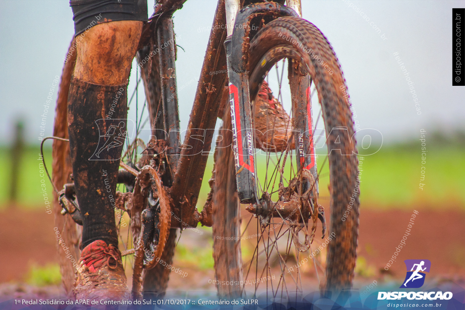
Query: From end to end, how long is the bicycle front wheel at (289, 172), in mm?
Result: Around 684 mm.
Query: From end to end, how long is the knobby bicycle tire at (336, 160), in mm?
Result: Around 609 mm.
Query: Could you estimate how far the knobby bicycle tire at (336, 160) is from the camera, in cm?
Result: Around 127.5 cm.
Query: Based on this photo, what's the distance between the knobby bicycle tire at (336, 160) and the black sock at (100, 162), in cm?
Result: Around 75.0 cm.
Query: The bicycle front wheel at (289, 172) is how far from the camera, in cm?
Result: Around 158.2 cm.
